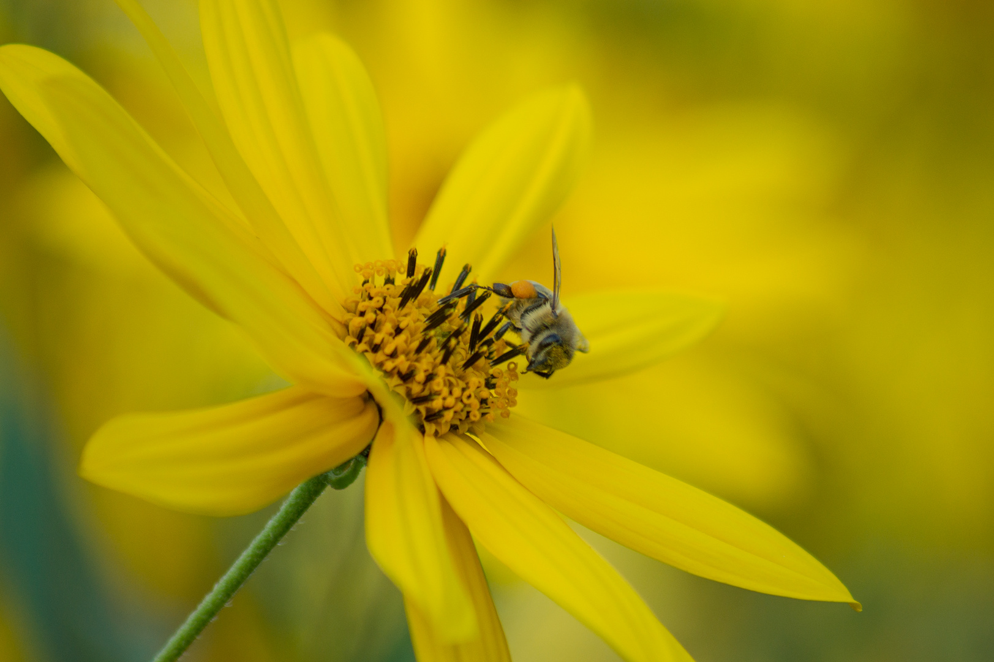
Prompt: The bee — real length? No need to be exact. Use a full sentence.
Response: In real life, the bee is about 13 millimeters long.

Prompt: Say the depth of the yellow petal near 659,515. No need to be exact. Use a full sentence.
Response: The estimated depth of the yellow petal near 659,515 from the camera is 114 millimeters.

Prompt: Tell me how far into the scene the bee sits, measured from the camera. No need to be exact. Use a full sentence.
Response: The picture puts the bee at a depth of 123 millimeters.

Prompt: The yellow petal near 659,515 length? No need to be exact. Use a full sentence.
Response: The actual length of the yellow petal near 659,515 is close to 36 millimeters.

